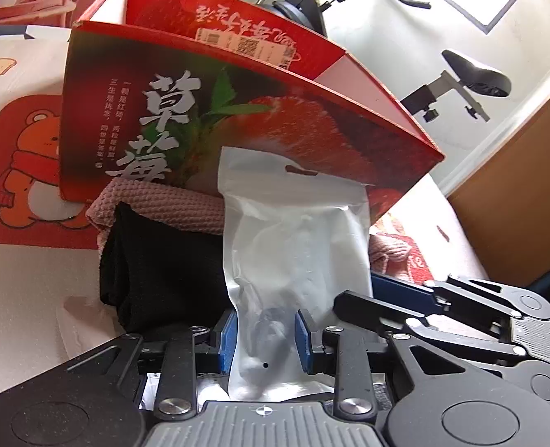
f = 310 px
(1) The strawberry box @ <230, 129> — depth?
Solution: 17.8 centimetres
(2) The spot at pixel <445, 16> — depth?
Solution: 87.2 centimetres
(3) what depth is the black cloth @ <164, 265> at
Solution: 14.9 centimetres
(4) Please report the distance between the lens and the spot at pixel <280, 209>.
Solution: 18.2 centimetres
